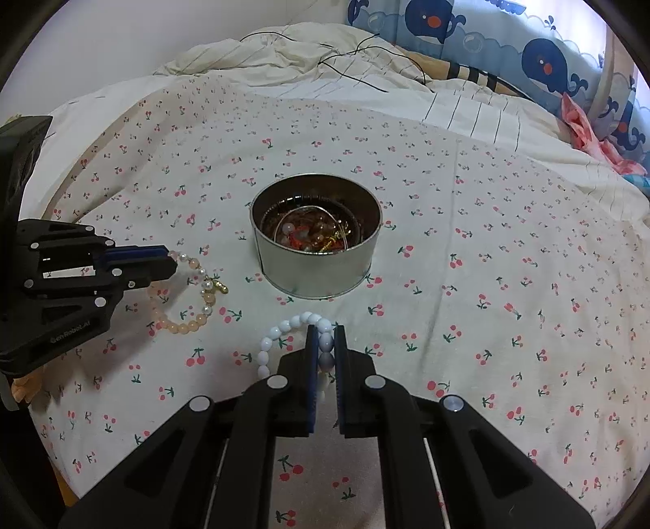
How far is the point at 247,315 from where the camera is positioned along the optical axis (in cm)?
17.4

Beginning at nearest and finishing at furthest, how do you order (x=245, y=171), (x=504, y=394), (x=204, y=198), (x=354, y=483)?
(x=354, y=483), (x=504, y=394), (x=204, y=198), (x=245, y=171)

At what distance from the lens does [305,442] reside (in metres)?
0.12

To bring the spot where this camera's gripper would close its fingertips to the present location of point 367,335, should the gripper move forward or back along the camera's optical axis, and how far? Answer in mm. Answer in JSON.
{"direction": "forward", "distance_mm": 35}

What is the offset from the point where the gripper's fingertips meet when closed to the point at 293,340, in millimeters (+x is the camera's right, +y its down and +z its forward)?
(-23, 10, 35)

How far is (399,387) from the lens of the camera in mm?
74

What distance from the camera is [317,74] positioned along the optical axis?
1.966 feet

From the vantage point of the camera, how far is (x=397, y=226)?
0.23 metres

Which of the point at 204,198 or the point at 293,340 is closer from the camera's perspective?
the point at 293,340

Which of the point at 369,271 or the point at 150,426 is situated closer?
the point at 150,426

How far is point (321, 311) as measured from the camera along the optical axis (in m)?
0.18

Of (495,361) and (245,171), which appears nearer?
(495,361)

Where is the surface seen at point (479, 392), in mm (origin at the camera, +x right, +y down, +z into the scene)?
(107, 83, 135)

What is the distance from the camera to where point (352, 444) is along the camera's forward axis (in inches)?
4.74

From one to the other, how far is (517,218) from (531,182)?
13.9cm

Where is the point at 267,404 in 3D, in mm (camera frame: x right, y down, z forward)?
(-18, 40, 67)

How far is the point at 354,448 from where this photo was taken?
4.67 inches

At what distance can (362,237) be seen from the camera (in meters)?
0.19

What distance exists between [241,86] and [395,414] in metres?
0.74

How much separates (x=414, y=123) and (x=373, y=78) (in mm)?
323

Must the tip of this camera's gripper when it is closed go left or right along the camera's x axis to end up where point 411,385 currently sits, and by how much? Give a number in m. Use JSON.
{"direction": "right", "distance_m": 0.054}

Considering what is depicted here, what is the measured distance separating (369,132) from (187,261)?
322 mm

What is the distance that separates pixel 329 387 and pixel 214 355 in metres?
0.08

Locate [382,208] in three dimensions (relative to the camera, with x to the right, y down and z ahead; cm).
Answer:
(5.8, -6.5, 24.7)

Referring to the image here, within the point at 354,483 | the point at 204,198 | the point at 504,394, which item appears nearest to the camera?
the point at 354,483

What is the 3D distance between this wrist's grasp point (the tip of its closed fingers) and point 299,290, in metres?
0.06

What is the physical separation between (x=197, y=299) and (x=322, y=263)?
0.11m
